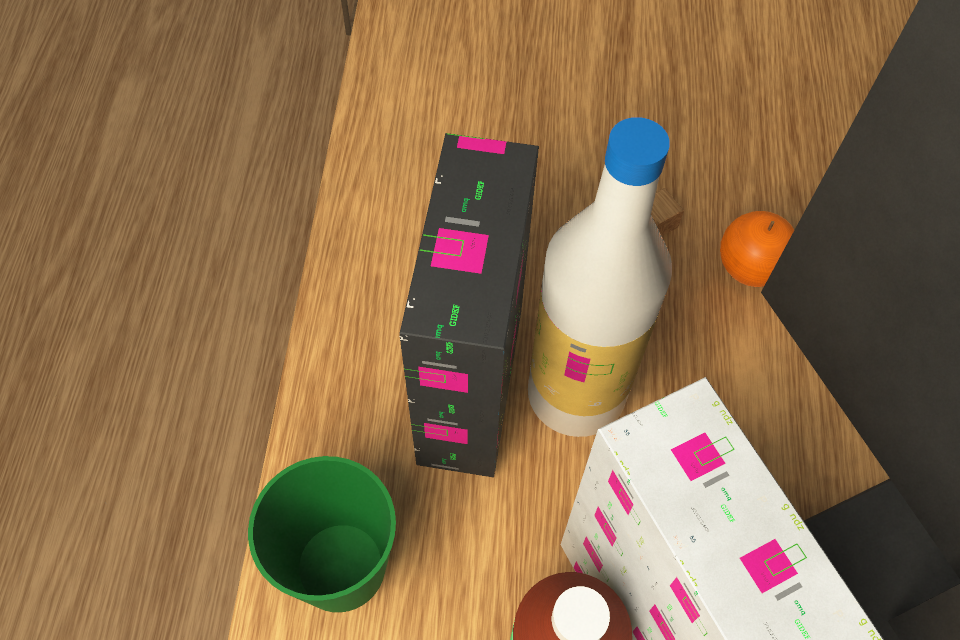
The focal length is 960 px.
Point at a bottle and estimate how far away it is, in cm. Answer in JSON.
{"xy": [602, 290], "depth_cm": 54.8}
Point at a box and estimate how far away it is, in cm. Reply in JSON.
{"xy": [467, 302], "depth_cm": 53.5}
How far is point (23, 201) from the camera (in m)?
1.727
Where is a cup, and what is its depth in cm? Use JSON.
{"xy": [323, 532], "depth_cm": 68.2}
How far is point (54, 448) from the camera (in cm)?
150.7
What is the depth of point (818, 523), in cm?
68.4
